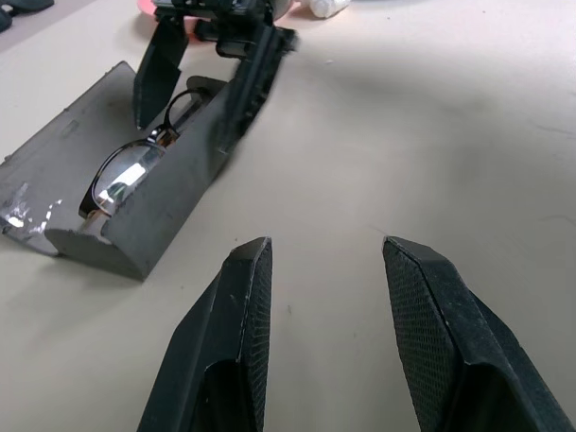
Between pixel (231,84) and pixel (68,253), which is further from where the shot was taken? pixel (231,84)
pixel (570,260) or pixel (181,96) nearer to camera pixel (570,260)
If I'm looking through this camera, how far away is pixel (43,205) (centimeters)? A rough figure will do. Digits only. 23
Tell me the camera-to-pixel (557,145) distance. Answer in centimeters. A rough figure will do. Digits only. 22
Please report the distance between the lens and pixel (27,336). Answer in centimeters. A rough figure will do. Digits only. 18
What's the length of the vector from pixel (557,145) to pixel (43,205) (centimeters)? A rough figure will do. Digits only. 32
